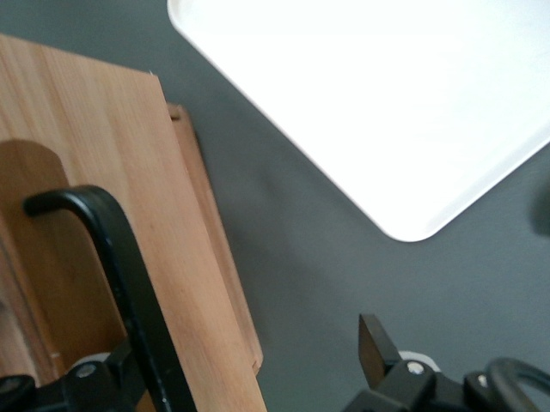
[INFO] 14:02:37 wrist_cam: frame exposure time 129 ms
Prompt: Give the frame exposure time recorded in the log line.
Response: 129 ms

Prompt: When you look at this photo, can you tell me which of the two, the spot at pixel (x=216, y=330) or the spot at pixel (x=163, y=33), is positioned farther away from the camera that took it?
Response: The spot at pixel (x=163, y=33) lies farther out.

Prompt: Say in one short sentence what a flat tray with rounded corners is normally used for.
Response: It is normally used for holding or carrying items.

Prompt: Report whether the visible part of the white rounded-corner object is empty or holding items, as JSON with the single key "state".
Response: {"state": "empty"}

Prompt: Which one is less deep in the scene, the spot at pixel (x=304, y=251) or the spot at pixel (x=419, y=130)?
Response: Going with the spot at pixel (x=419, y=130).

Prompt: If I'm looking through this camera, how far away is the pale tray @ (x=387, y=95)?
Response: Estimated at 12.7 in.

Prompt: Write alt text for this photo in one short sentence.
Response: A wooden object and a bright white tray-like surface on a grey background, with black gripper parts along the bottom.

